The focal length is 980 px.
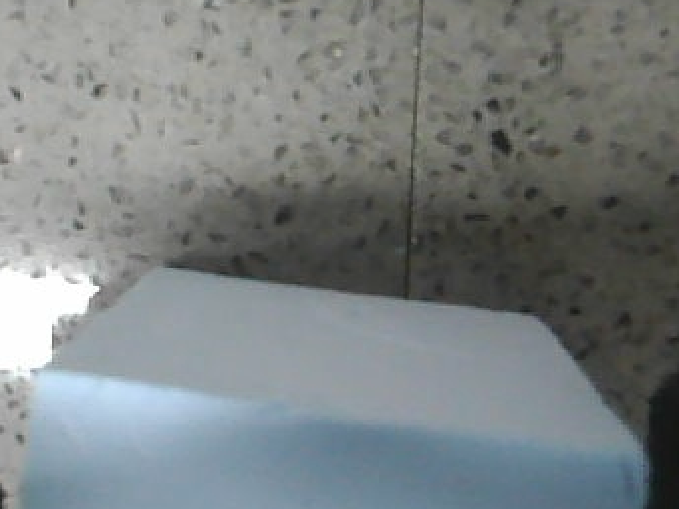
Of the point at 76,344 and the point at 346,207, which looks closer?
the point at 76,344

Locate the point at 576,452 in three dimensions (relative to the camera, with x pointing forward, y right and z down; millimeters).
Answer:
(96, 23, 19)

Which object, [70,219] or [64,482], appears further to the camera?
[70,219]

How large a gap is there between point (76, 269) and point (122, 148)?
20 millimetres

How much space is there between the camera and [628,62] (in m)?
0.148

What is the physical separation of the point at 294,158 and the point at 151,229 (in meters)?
0.025

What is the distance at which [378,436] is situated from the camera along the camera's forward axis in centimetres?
9.5

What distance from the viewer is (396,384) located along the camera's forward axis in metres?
0.106

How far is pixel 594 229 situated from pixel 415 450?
68 mm

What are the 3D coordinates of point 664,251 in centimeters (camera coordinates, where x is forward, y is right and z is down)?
(15.2, 4.9, -0.1)

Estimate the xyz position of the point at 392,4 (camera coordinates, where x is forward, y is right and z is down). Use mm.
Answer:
(147, 8, -38)

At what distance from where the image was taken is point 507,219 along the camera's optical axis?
15.1cm

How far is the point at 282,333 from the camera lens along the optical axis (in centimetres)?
12.0

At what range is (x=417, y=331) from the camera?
130 mm

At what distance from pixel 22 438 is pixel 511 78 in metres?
0.095

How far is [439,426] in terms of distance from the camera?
0.096m

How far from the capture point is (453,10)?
0.482ft

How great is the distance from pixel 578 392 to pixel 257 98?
6.6 centimetres

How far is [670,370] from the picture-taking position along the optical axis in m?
0.155

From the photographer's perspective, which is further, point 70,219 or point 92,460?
point 70,219

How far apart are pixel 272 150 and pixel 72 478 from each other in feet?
0.222
